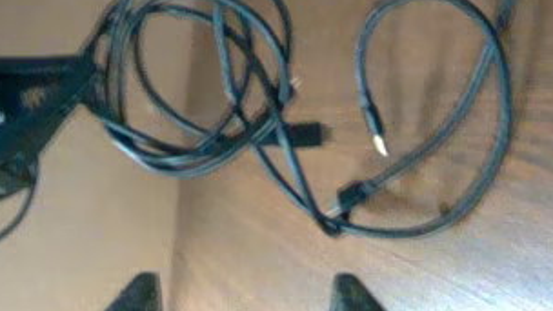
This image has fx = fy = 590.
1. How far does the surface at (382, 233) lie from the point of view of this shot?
40.1 centimetres
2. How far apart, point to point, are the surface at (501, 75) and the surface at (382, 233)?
14.0 centimetres
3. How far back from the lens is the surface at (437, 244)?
35.0 centimetres
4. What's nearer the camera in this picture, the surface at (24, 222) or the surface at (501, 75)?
the surface at (501, 75)
